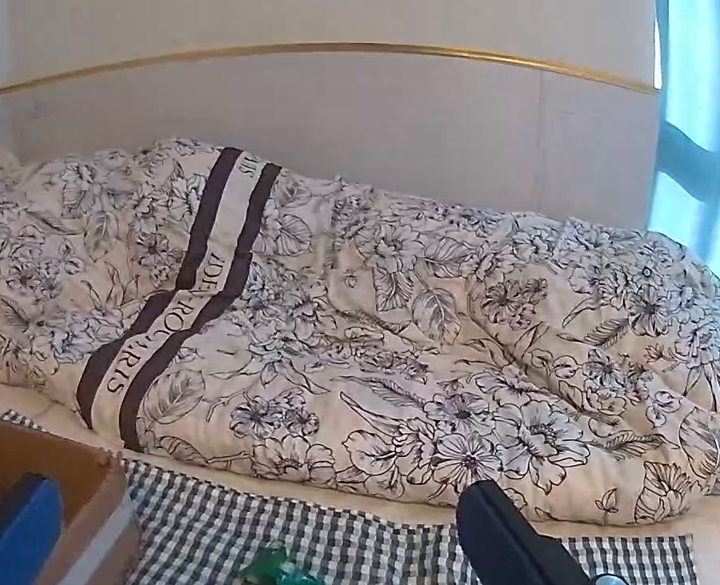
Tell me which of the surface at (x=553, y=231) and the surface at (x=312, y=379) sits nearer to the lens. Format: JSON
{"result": "surface at (x=312, y=379)"}

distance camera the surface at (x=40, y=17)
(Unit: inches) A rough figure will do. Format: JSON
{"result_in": 49}

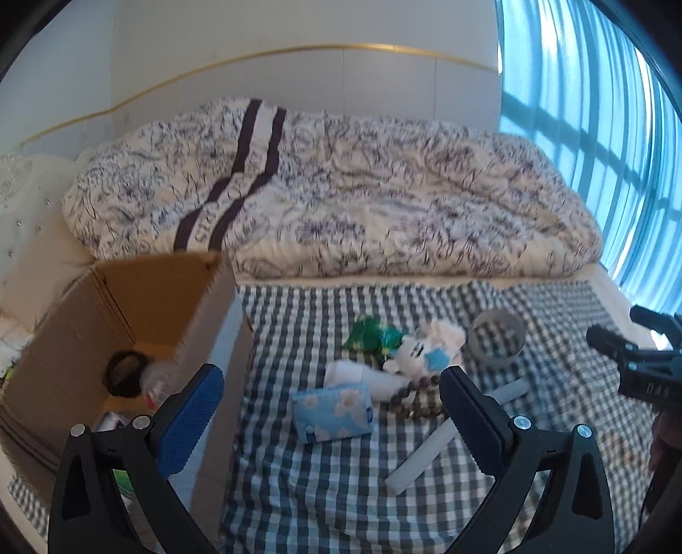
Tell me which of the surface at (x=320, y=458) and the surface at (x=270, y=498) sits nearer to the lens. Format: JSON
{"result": "surface at (x=270, y=498)"}

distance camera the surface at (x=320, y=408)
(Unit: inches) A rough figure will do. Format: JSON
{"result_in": 9}

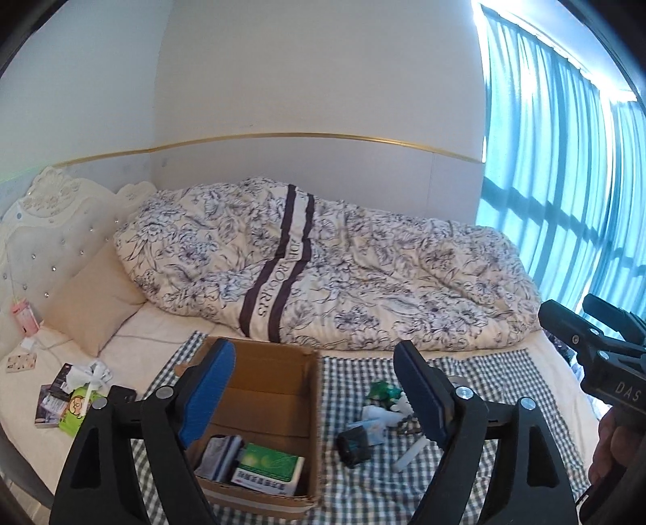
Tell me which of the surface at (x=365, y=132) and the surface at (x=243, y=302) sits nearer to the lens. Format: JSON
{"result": "surface at (x=243, y=302)"}

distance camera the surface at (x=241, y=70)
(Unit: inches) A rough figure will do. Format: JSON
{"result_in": 39}

